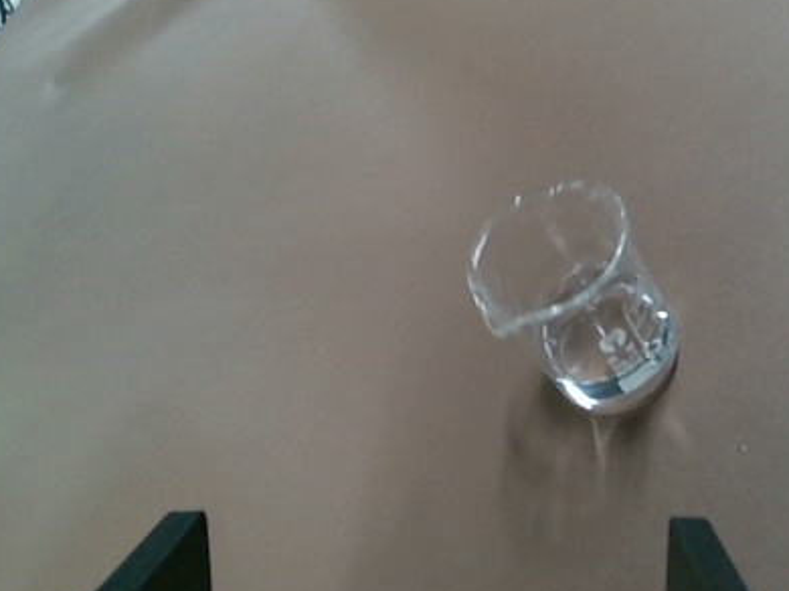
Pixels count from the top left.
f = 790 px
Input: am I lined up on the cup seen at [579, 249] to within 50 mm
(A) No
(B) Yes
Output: (A)
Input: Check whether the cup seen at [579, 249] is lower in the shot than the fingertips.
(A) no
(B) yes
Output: (A)
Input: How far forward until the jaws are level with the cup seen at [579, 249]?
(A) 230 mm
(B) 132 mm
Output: (B)
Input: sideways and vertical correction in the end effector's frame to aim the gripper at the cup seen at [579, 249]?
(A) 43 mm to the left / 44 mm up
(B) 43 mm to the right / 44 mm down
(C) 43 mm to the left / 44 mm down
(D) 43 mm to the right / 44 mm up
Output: (D)
